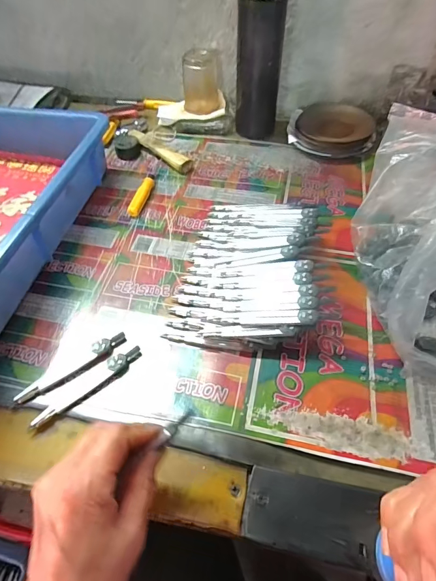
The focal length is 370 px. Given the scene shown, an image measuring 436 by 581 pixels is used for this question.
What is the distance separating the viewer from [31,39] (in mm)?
633

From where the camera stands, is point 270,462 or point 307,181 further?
point 307,181

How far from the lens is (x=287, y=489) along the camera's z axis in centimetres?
28.3

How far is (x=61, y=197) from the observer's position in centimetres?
41.8

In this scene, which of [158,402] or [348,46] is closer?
[158,402]

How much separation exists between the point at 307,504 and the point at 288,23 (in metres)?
0.62

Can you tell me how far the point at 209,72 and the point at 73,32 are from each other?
9.63 inches

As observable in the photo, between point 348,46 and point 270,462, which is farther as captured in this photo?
point 348,46

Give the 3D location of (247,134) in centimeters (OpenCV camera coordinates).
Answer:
(4.9, -25.6, 61.2)

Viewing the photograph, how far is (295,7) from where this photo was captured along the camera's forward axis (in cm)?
53.4

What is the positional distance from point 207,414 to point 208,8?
58.1 cm

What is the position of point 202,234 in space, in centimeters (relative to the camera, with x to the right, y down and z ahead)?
(-2.0, -7.0, 46.2)

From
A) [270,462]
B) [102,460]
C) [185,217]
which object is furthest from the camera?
[185,217]

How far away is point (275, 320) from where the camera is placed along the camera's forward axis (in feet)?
1.15

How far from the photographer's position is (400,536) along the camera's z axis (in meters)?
0.15

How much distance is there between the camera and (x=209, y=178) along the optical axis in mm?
541

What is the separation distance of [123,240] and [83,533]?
0.33 meters

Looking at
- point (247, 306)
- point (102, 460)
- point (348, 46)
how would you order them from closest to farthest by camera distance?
point (102, 460) → point (247, 306) → point (348, 46)

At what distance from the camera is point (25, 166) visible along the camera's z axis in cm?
55.8

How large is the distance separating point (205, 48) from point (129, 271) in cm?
40.4

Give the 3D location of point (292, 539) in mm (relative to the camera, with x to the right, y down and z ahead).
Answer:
(52, 174, 261)

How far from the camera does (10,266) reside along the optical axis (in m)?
0.35

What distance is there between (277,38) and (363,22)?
13.8cm
